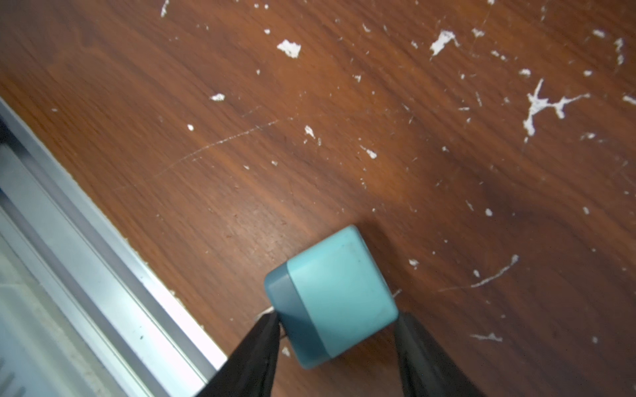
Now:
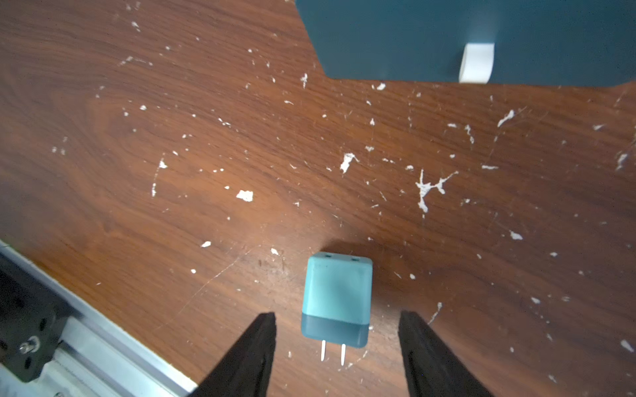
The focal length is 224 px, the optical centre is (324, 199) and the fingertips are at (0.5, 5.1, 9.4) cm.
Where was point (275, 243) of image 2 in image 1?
[313, 121]
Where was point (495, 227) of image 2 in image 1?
[618, 179]
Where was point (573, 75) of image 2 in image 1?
out of view
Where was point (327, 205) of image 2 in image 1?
[398, 91]
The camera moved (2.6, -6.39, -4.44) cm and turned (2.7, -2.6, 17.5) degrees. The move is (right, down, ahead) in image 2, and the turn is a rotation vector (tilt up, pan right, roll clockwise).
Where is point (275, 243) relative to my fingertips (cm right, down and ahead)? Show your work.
In image 1: (313, 121)
Lens distortion: small
Without the rotation = (313, 121) rotated by (-2.7, 2.6, -17.5) degrees = (302, 138)
Parallax in y = 138 - 243 = -105 px
Pixels from centre = 138 - 199 = -61 px
Depth = (focal length · move down - pixels from centre · move ahead) / parallax = (224 · (-6.39) - (-61) · (-4.44)) / (-105) = (-1431.36 - 270.84) / (-105) = -1702.2 / (-105) = 16.2 cm
Right of the camera ≈ -3.6 cm
Down from the camera ≈ 3.0 cm
From the fingertips = (right, down, depth) - fingertips = (-3.6, 3.0, 16.2) - (0.5, 5.1, 9.4) = (-4.1, -2.1, 6.8) cm
Is that point where the fingertips would close? no
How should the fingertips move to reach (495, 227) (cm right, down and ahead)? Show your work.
In image 1: (618, 179)
Lens distortion: small
Without the rotation = (618, 179) rotated by (-2.7, 2.6, -17.5) degrees = (624, 95)
Parallax in y = 95 - 227 = -132 px
Pixels from centre = 95 - 199 = -104 px
Depth = (focal length · move down - pixels from centre · move ahead) / parallax = (224 · (-6.39) - (-104) · (-4.44)) / (-132) = (-1431.36 - 461.76) / (-132) = -1893.12 / (-132) = 14.3 cm
Right of the camera = (x - centre x) · depth / focal length = (495 - 324) · 14.3 / 224 = 10.9 cm
Down from the camera = (y - centre y) · depth / focal length = (227 - 199) · 14.3 / 224 = 1.8 cm
From the fingertips = (right, down, depth) - fingertips = (10.9, 1.8, 14.3) - (0.5, 5.1, 9.4) = (10.4, -3.3, 4.9) cm
Is that point where the fingertips would close? no
